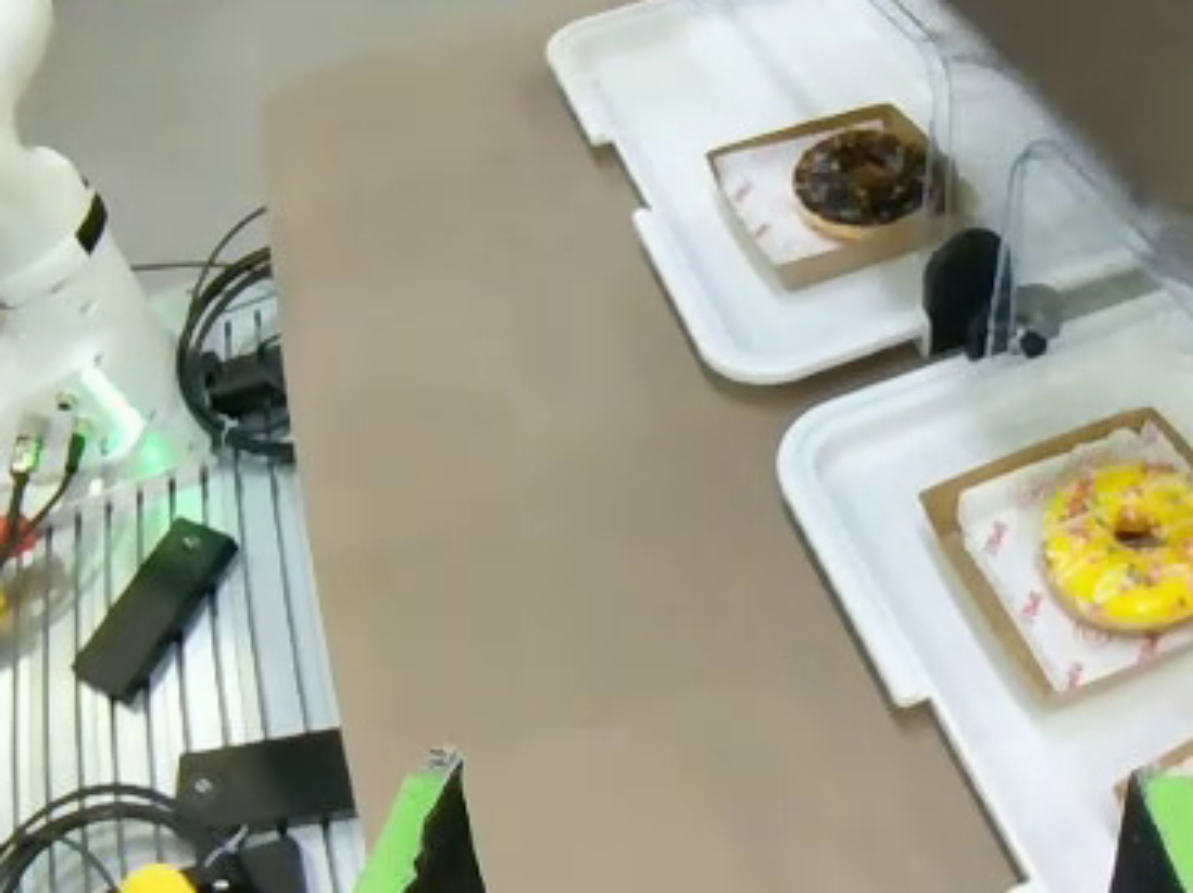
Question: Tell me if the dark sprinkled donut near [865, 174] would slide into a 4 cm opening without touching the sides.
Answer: nope

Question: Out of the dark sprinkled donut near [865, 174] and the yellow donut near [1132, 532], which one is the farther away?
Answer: The dark sprinkled donut is the more distant one.

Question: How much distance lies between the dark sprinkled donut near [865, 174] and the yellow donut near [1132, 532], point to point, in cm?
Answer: Somewhere around 31.8 cm.

